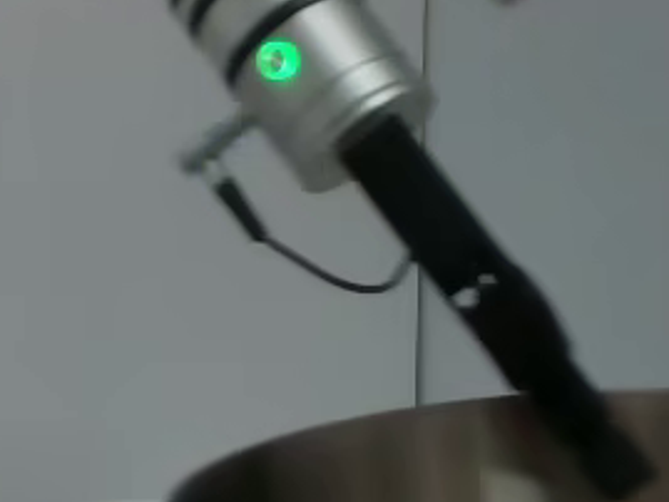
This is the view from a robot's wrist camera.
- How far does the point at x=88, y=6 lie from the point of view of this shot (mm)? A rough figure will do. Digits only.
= 905
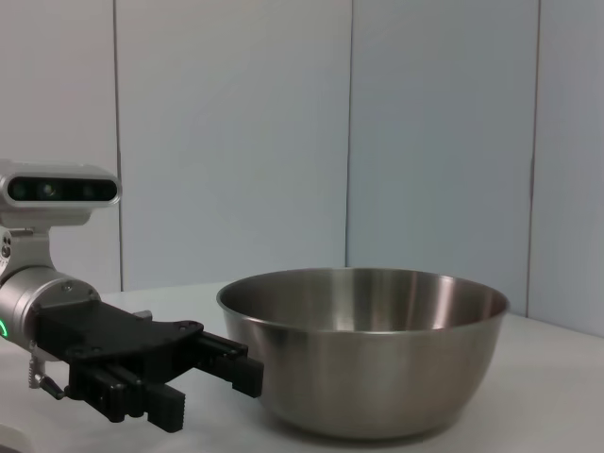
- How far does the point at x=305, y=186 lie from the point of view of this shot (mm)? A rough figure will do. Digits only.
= 994
